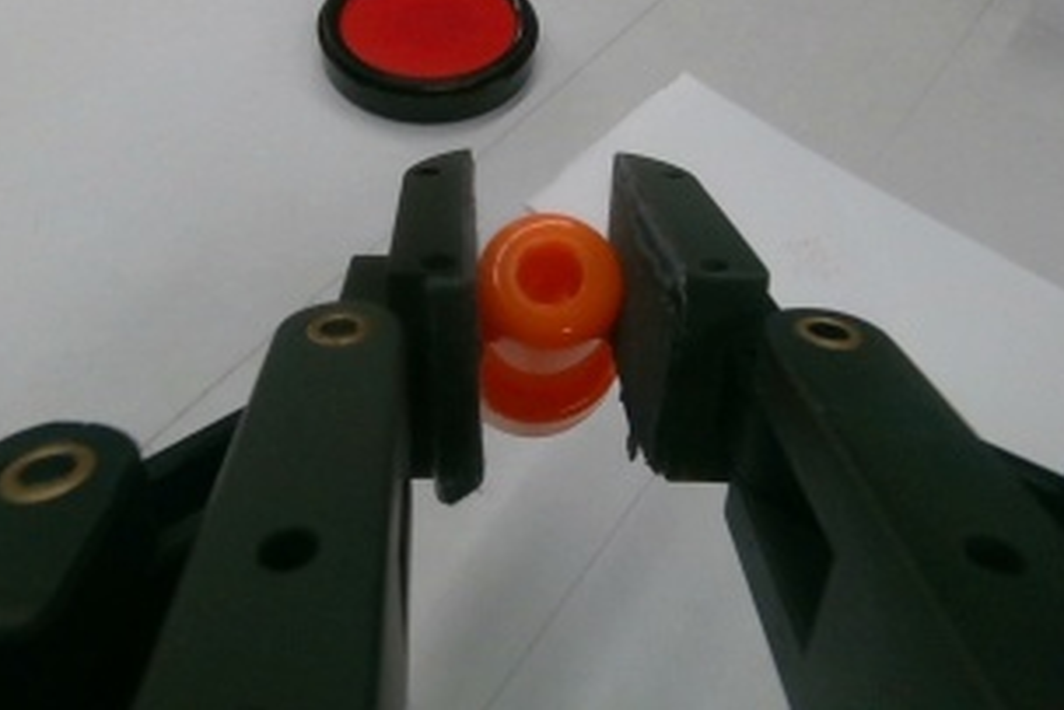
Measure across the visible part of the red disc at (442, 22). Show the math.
Real span ≈ 5.5 cm
Edges: (341, 22), (519, 22)
Span in the image = 519 − 341 = 178 px
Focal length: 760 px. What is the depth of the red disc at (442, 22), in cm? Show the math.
Distance = focal length × real span / span in the image = 760 × 5.5 / 178 = 23.5 cm
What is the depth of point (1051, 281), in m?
0.20
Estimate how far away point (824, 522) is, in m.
0.06
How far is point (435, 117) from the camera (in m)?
0.22
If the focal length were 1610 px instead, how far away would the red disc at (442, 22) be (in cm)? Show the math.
Distance = focal length × real span / span in the image = 1610 × 5.5 / 178 = 49.7 cm
